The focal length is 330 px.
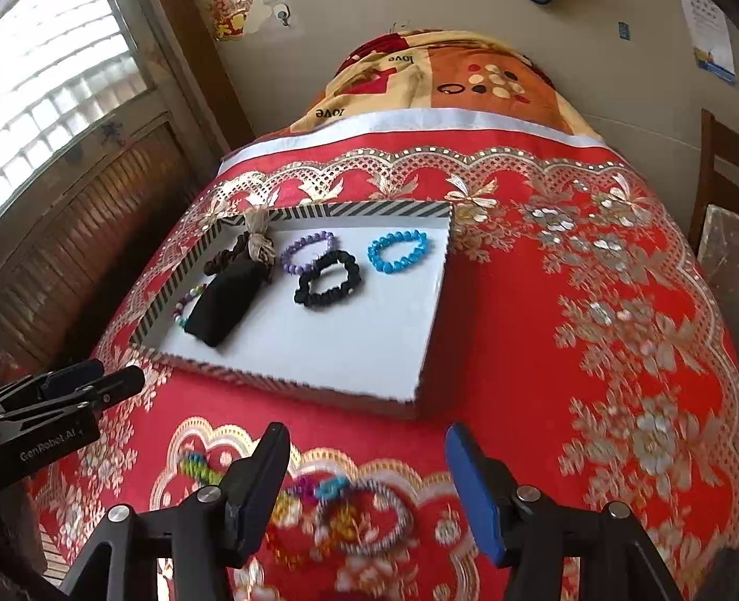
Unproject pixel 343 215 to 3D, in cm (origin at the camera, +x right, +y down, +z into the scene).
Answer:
(-3.1, -10.2, 38.2)

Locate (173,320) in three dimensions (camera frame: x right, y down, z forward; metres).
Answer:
(-0.246, 0.017, 0.359)

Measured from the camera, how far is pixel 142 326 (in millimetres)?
321

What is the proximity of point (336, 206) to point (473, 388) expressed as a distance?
0.258 metres

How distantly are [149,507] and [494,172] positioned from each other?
557mm

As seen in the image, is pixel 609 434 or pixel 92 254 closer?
pixel 609 434

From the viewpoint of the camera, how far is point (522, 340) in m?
0.245

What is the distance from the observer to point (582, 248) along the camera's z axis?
0.300 meters

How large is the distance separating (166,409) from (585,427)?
37.7 centimetres

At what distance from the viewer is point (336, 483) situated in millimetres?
191

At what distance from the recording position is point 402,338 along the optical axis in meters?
0.270

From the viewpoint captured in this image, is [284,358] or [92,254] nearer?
[284,358]

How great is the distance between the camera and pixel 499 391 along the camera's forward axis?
0.221 meters

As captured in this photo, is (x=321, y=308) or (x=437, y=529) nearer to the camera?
(x=437, y=529)

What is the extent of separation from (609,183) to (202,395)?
1.852 feet

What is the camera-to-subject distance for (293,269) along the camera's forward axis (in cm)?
35.5

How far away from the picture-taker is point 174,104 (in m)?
0.610
